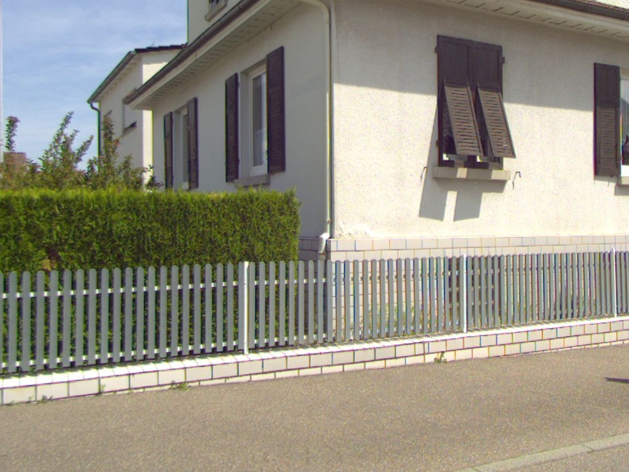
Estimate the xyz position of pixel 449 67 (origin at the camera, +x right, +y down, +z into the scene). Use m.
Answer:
(1.79, -2.14, 8.45)

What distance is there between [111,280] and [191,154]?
6.64 meters

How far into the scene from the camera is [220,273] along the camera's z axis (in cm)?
646

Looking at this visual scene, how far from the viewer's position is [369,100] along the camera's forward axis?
7936 millimetres

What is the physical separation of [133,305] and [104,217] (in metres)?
0.86

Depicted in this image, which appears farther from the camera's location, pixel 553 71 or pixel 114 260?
pixel 553 71

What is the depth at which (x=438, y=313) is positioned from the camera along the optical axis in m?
7.92

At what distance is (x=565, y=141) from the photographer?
9.55 meters

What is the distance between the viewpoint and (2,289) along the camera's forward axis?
5509mm

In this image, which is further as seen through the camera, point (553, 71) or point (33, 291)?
point (553, 71)

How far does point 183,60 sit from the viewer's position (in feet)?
37.8

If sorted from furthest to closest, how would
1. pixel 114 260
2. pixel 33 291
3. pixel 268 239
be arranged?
1. pixel 268 239
2. pixel 114 260
3. pixel 33 291

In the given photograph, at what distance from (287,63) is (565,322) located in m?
4.84

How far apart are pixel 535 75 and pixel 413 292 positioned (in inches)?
148

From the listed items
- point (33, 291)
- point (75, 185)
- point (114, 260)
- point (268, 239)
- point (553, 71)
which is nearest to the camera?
point (33, 291)

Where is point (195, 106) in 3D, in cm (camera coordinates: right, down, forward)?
(-221, -232, 1216)

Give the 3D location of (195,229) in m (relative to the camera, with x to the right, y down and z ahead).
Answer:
(-1.16, -0.06, 6.39)

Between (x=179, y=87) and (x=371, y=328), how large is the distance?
26.3 ft

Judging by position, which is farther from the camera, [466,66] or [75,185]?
[466,66]

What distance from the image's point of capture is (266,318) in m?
6.42

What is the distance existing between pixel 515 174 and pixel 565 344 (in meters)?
2.40

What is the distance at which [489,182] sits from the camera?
8860 millimetres

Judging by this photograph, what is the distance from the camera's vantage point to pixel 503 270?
7.72 m
